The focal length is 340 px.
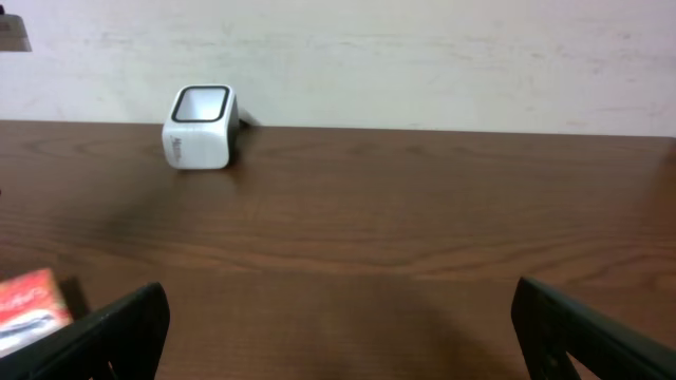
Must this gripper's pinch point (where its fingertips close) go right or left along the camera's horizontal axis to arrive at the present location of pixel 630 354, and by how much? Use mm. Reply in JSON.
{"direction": "right", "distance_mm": 51}

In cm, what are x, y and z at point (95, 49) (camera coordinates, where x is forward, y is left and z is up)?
(55.4, 39.1, 22.8)

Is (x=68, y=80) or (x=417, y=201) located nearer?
(x=417, y=201)

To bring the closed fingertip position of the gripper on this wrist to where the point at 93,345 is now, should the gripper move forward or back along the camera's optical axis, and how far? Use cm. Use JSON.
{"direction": "back", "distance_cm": 2.8}

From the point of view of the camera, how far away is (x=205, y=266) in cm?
32.6

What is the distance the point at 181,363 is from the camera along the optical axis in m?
0.24

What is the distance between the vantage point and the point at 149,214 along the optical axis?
395 mm

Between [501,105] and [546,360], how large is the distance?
1.902 ft

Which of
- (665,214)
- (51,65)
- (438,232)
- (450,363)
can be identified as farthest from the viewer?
(51,65)

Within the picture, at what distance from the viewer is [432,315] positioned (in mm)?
279

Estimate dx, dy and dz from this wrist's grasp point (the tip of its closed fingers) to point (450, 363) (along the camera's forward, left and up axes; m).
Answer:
(0.149, -0.083, -0.091)

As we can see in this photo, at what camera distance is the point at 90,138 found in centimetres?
57.4

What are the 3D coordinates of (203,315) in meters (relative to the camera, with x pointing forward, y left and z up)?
(0.280, 0.108, -0.104)

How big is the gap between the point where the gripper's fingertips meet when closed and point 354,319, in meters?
0.20

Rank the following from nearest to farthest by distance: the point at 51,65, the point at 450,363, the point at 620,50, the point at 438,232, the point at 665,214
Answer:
1. the point at 450,363
2. the point at 438,232
3. the point at 665,214
4. the point at 620,50
5. the point at 51,65

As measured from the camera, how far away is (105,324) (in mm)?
72

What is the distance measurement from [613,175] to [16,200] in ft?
2.58

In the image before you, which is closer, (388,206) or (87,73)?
(388,206)

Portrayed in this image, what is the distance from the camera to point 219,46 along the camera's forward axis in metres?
0.54

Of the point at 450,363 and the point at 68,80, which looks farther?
the point at 68,80

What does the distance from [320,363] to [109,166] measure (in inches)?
17.01

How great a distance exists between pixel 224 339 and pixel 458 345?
7.01 inches

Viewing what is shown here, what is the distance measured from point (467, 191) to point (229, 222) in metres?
0.29

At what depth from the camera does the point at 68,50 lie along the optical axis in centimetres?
55.8

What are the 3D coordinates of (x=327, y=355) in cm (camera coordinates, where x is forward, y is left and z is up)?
(25.0, 0.5, -12.2)

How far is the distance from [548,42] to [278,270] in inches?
20.88

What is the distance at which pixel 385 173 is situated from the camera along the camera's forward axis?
0.48 m
